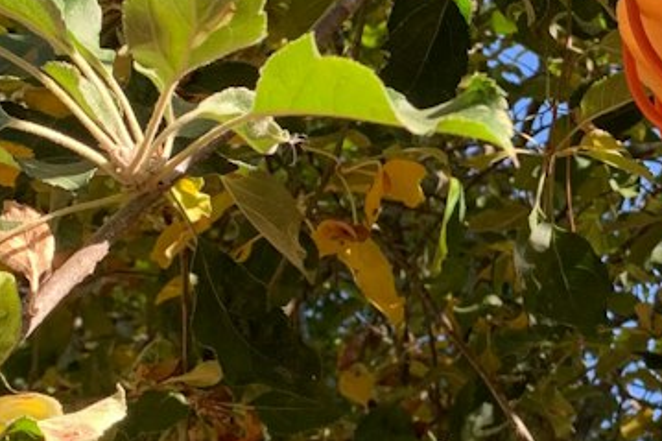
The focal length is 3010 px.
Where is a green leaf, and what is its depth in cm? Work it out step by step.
Position in the image: (358, 96)
Edge pixels: (259, 74), (511, 133)
Size in pixels = sqrt((511 - 259)^2 + (133 - 74)^2) = 259 px
Actual size ≈ 8.0 cm
Distance from the camera = focal length * actual size / size in pixels = 3010 * 8.0 / 259 = 93.0 cm
